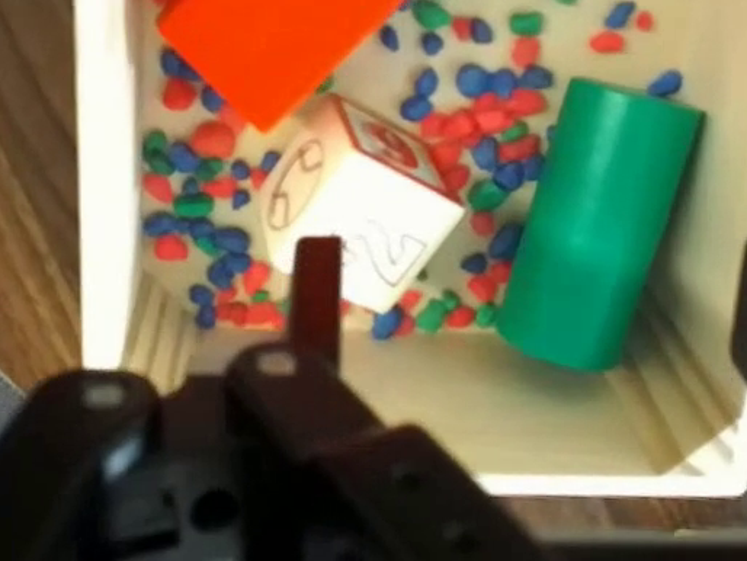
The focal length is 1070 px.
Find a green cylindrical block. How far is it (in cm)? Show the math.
Position in the image: (602, 225)
Edge pixels: (549, 364), (640, 92)
Apparent size = sqrt((640 - 549)**2 + (364 - 92)**2) = 287 px
Physical size ~ 6.4 cm
Distance = focal length * physical size / apparent size = 1070 * 6.4 / 287 = 23.9 cm
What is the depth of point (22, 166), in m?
0.246
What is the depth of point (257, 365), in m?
0.122
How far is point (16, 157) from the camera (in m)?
0.245
